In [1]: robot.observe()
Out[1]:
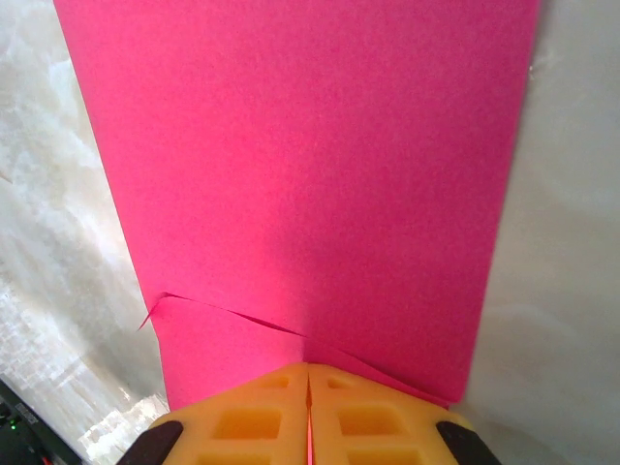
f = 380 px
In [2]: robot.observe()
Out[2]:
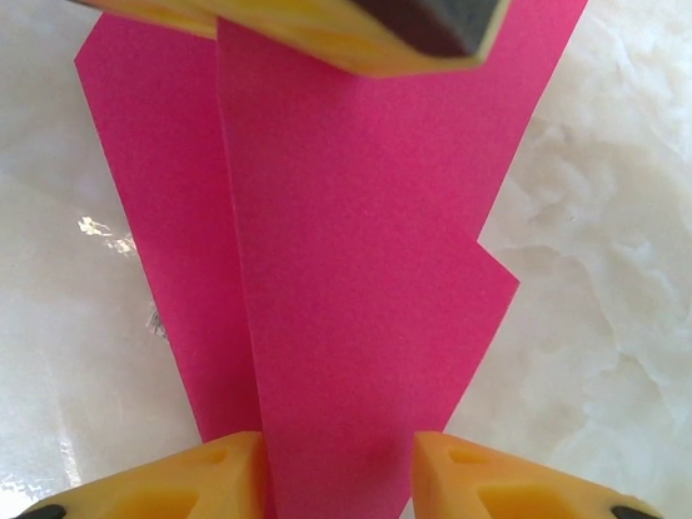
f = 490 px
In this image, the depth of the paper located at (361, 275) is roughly 10.2 cm.
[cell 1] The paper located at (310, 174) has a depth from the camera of 6.8 cm.
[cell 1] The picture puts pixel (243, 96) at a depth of 6.8 cm.
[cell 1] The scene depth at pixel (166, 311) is 11.7 cm.
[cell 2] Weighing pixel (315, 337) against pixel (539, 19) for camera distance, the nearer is pixel (315, 337).
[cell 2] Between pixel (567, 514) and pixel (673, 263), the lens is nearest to pixel (567, 514).
